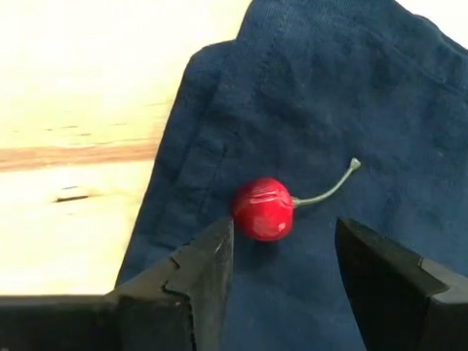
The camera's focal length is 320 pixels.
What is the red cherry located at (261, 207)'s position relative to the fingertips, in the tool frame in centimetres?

Left 1.0 cm, then up 0.9 cm, then forward 0.2 cm

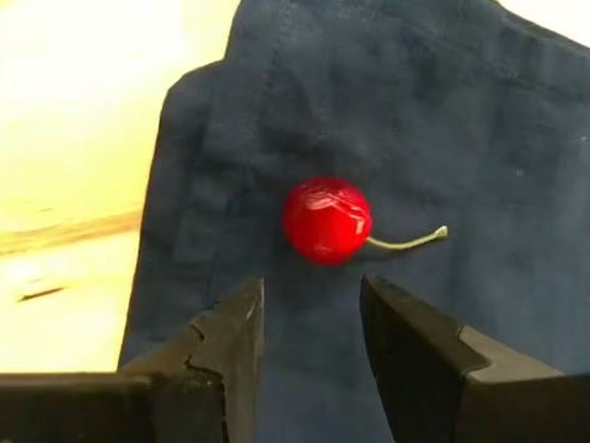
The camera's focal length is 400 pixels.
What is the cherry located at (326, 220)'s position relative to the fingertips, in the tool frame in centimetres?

Right 0.1 cm, then up 2.2 cm, then back 0.2 cm

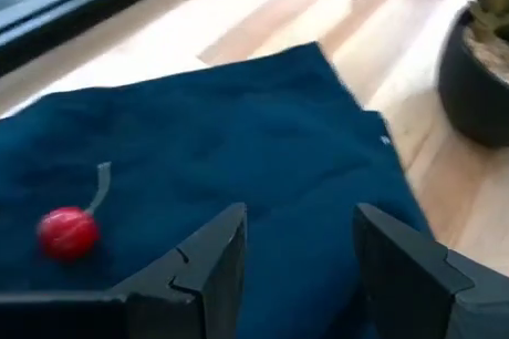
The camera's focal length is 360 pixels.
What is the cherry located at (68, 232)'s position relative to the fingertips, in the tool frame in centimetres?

Left 10.0 cm, then down 2.8 cm, then forward 3.9 cm

